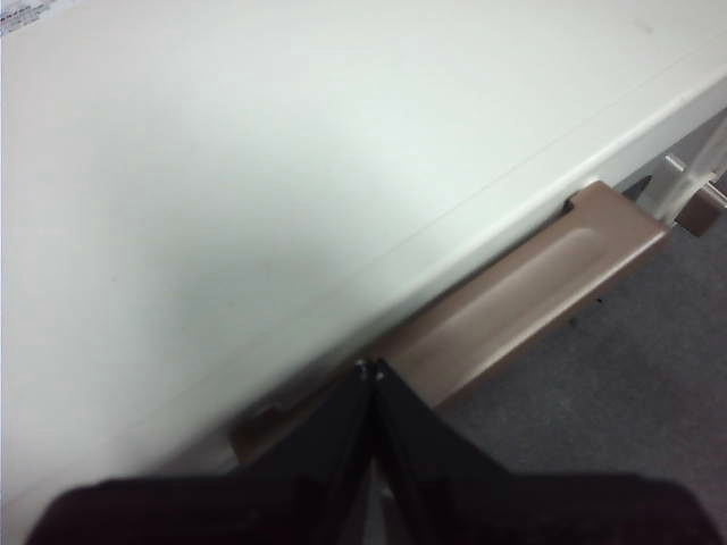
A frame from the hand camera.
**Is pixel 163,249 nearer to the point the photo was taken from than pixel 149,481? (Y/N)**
N

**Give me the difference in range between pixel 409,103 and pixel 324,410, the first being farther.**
About 7 centimeters

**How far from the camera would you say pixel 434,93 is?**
About 17 centimeters

